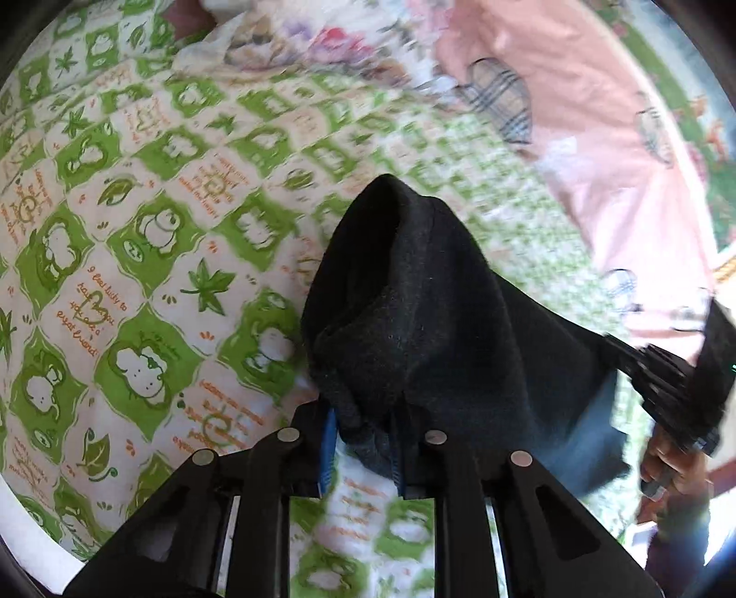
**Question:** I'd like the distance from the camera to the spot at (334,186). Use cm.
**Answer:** 18.7

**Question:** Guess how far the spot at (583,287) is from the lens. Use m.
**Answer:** 0.444

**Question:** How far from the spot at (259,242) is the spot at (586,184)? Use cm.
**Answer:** 61.3

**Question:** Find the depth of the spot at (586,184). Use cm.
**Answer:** 39.9

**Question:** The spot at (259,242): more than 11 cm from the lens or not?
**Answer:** Yes

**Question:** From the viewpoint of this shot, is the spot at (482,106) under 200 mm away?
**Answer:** No

